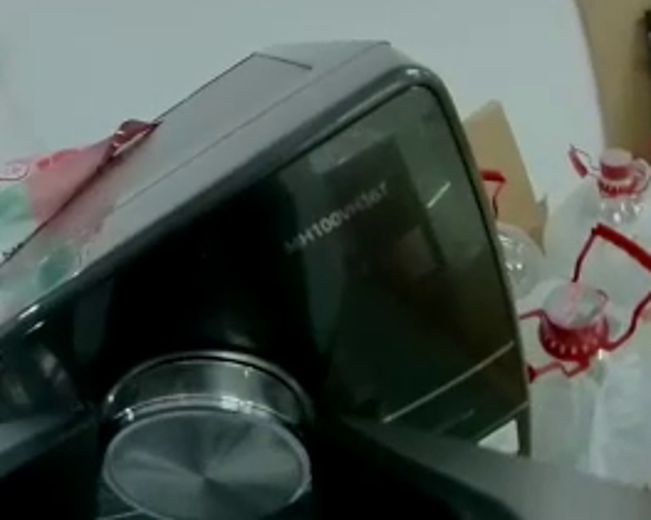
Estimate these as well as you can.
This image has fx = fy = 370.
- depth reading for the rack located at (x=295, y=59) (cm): not in the image
